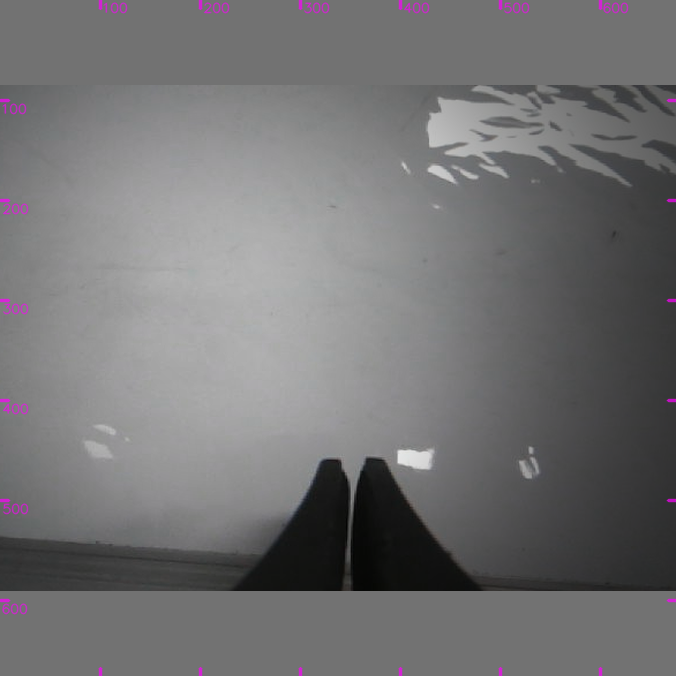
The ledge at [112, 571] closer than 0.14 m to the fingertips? yep
